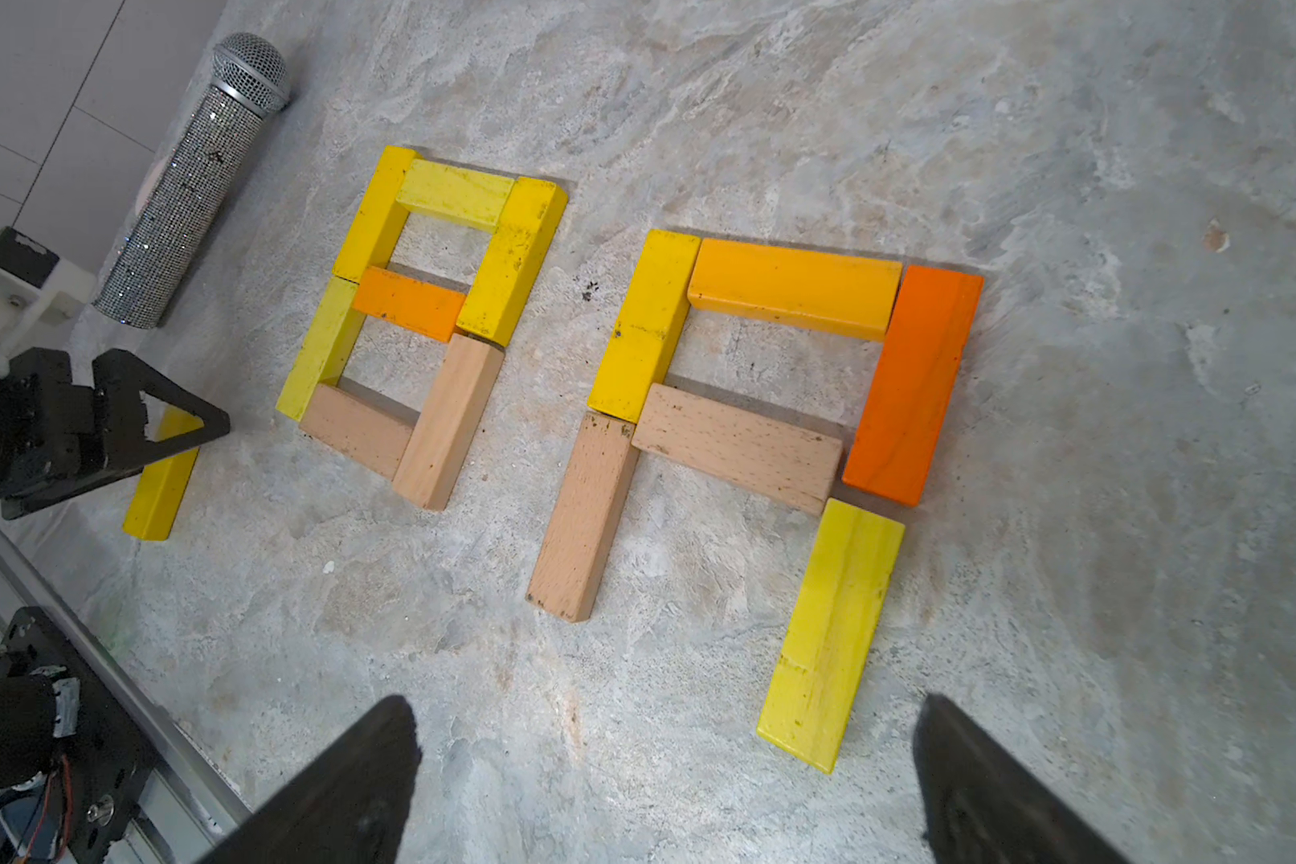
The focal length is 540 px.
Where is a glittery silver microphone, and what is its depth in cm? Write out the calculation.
Position in the image: (190, 182)
Edges: (124, 323), (268, 41)
Size in pixels = sqrt((268 - 124)^2 + (323 - 41)^2) = 317 px
Real size ≈ 23.9 cm
Distance from the camera = focal length * real size / size in pixels = 540 * 23.9 / 317 = 40.7 cm
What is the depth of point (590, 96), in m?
0.338
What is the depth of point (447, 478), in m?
0.300
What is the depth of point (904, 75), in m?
0.265
